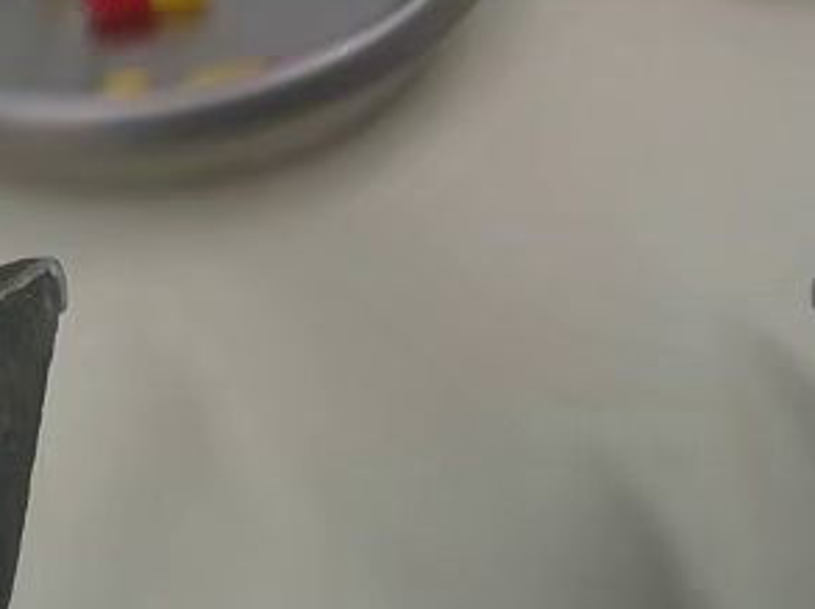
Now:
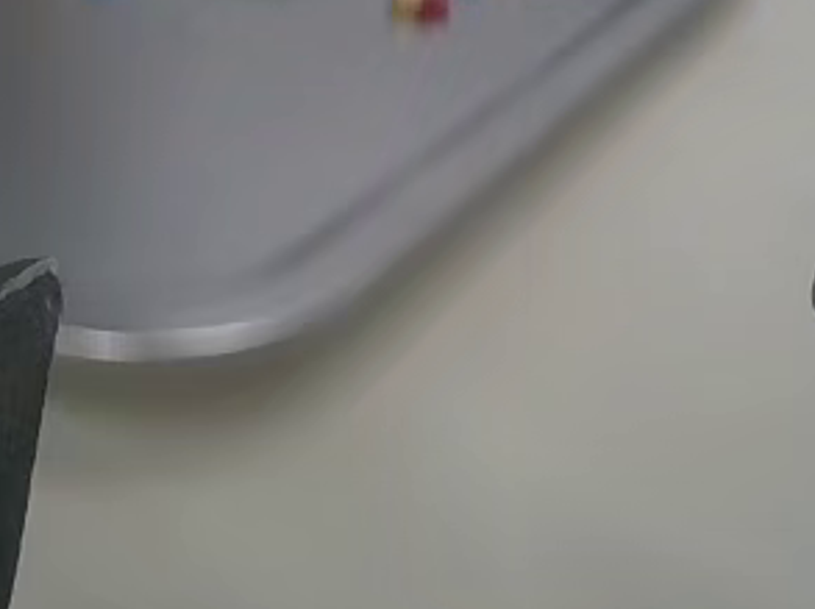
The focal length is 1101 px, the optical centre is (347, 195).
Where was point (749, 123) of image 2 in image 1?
out of view
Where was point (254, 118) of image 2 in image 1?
out of view
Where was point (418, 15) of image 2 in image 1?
out of view
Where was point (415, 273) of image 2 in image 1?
out of view
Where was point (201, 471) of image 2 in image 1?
out of view
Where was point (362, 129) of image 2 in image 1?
out of view
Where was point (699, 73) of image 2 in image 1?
out of view
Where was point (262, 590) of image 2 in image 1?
out of view
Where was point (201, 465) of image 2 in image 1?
out of view
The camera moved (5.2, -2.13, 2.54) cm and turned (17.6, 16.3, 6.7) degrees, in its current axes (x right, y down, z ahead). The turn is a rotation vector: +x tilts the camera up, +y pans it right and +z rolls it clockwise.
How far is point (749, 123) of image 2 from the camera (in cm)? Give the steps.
Same point in image 1: out of view, so can't triangulate
Depth ≈ 27.1 cm
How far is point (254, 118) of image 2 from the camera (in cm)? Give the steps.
Same point in image 1: out of view, so can't triangulate
Depth ≈ 23.8 cm
